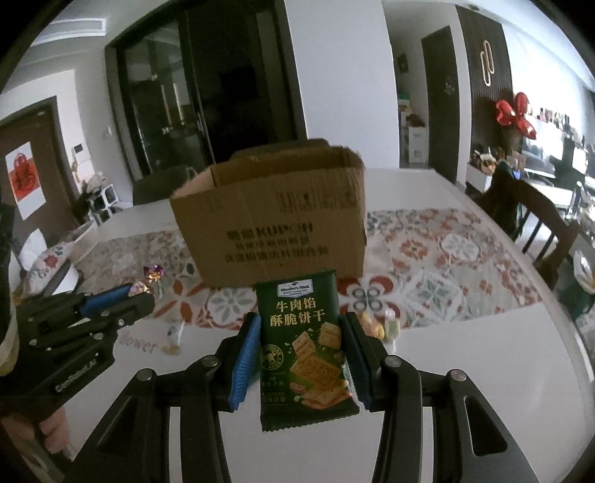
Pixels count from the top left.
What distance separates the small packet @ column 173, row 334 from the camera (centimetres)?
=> Roughly 24.9 centimetres.
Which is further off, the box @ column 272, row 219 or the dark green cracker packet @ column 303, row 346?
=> The box, by depth.
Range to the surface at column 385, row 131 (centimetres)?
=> Depth: 122.4 centimetres.
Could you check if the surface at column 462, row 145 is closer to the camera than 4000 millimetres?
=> yep
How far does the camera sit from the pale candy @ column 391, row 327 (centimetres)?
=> Roughly 22.2 centimetres from the viewpoint.
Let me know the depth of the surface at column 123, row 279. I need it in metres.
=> Maybe 0.389 metres.
